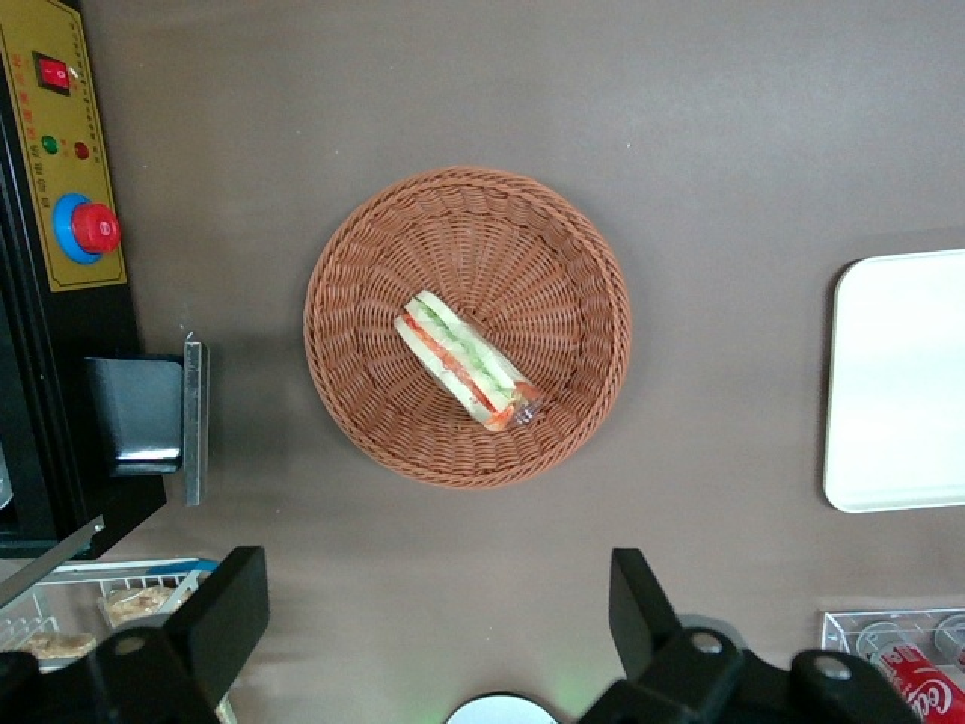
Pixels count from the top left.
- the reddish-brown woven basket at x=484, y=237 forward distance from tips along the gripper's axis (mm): 400
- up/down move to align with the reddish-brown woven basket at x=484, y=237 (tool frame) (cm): 11.0 up
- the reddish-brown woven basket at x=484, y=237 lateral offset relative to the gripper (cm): 1.3 right
